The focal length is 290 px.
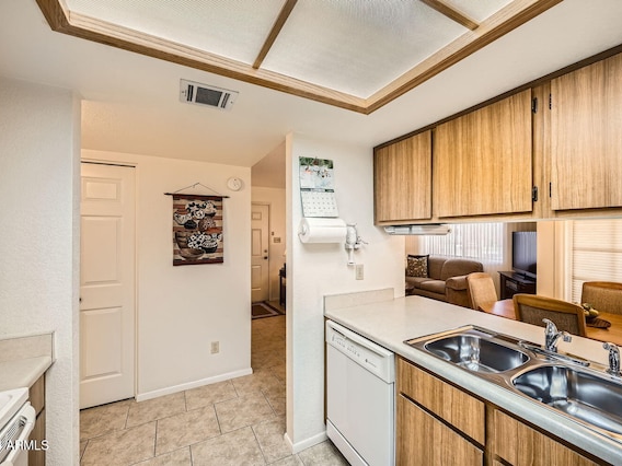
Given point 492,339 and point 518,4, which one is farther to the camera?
point 492,339

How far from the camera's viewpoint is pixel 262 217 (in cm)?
581

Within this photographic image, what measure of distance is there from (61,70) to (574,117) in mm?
2139

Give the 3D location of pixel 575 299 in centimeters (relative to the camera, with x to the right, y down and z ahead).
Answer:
(314, 78, 326)

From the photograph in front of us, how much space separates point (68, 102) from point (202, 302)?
1901 mm

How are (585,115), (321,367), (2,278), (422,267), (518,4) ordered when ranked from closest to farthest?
1. (518,4)
2. (585,115)
3. (2,278)
4. (321,367)
5. (422,267)

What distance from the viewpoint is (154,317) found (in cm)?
262

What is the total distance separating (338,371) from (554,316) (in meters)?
1.55

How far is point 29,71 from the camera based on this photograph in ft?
4.14

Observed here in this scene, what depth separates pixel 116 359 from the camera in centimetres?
253

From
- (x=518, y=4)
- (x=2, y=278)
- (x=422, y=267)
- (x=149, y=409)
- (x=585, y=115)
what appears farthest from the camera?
(x=422, y=267)

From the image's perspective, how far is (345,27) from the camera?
1.07m

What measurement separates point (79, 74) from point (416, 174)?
72.3 inches

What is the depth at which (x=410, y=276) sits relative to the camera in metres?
6.07

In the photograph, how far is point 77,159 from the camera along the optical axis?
4.76 ft

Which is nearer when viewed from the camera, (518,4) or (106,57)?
(518,4)

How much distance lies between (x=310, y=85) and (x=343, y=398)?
1.82 m

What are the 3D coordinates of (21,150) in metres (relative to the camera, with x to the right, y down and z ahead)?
(-1.28, -0.37, 1.32)

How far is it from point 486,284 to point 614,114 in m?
2.36

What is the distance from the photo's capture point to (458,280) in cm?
455

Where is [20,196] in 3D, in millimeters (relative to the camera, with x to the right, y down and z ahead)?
(-1284, -163, 1321)

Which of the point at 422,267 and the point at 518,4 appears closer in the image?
the point at 518,4

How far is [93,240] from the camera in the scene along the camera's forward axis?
245 cm
